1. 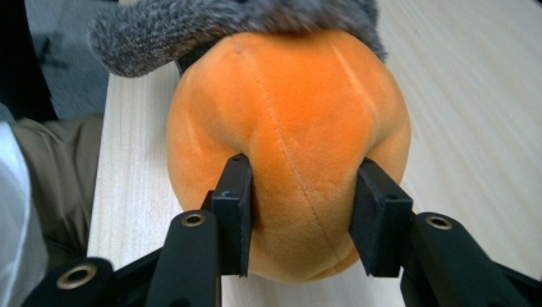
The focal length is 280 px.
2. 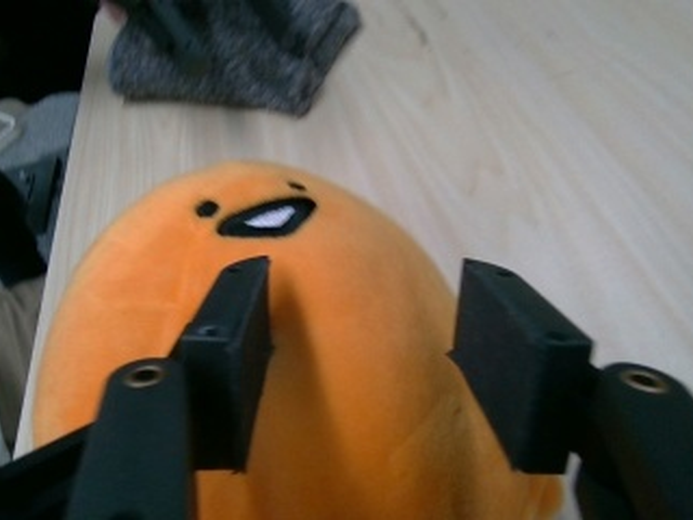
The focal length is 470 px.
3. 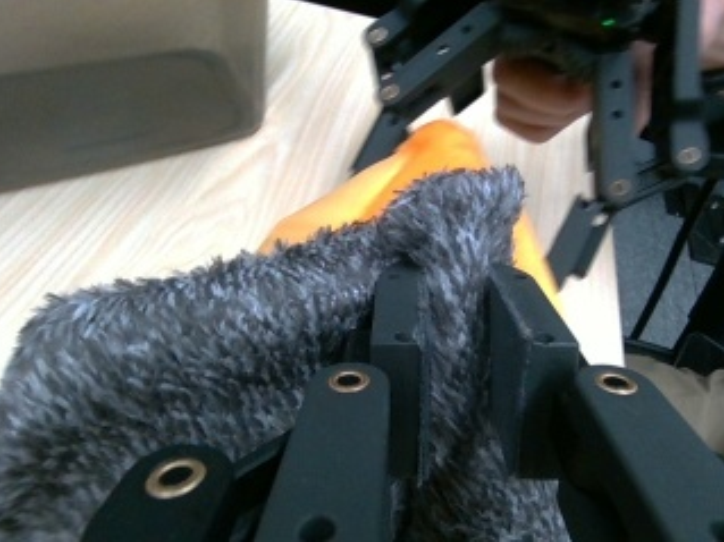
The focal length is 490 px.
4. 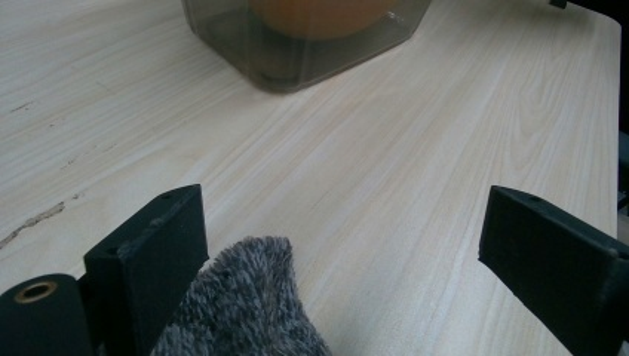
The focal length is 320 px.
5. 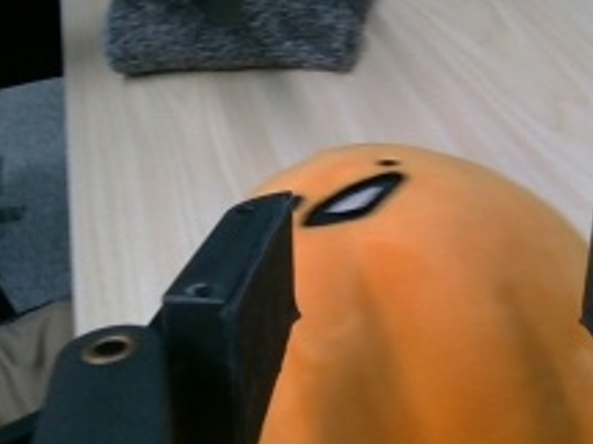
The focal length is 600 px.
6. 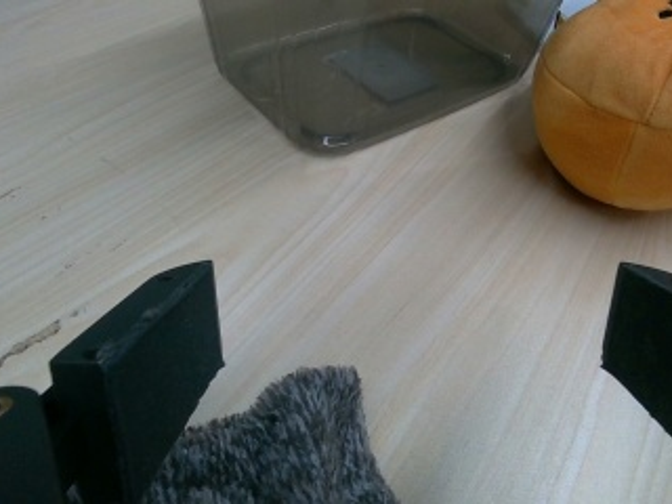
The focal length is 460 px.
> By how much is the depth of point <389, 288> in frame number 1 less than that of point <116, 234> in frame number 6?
1.5 inches.
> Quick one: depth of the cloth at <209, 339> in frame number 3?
~3.7 inches.
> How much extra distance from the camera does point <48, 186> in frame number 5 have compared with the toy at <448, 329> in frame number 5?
~52.2 inches.
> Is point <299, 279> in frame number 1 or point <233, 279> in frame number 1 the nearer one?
Point <299, 279> in frame number 1.
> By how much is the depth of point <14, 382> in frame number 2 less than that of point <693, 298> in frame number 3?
33.1 inches.
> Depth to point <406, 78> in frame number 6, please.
~9.4 inches.
